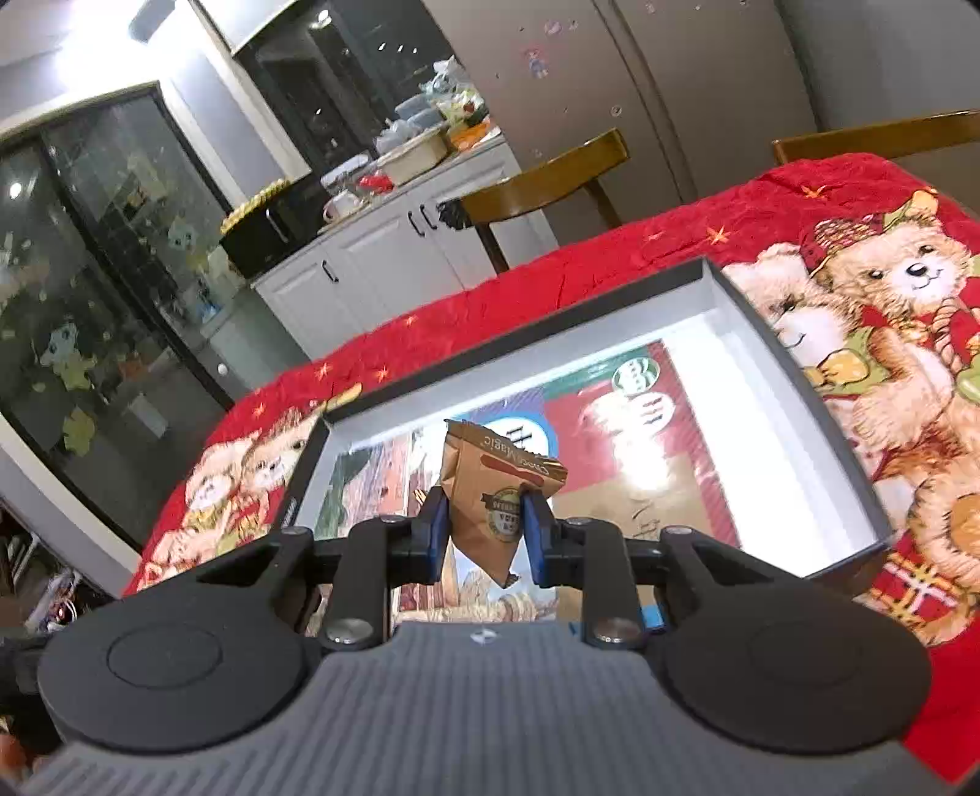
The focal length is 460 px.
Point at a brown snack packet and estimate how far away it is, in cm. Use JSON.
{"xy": [484, 474], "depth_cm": 13.7}
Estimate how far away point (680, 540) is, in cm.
8.5
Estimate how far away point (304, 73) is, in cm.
167.4
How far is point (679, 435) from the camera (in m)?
0.21
